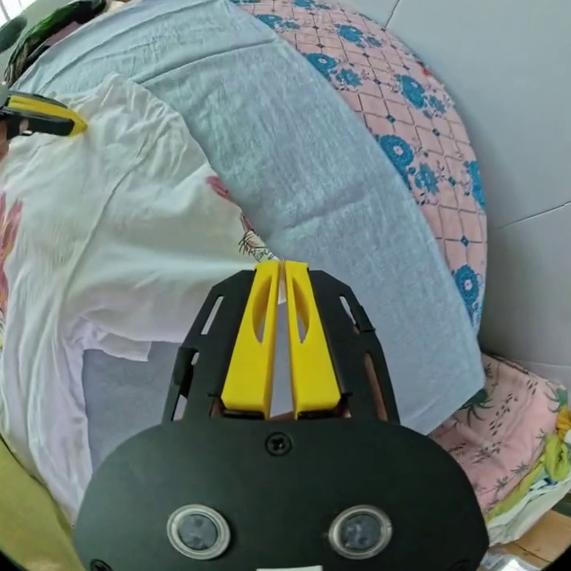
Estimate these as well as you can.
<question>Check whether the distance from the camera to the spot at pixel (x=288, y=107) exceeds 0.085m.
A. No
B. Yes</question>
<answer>B</answer>
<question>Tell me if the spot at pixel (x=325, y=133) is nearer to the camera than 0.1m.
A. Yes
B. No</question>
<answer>B</answer>
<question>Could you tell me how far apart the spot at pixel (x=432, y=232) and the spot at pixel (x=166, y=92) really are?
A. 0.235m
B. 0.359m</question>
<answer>B</answer>
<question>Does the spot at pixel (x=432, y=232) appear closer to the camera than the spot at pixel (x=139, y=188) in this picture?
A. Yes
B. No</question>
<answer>B</answer>
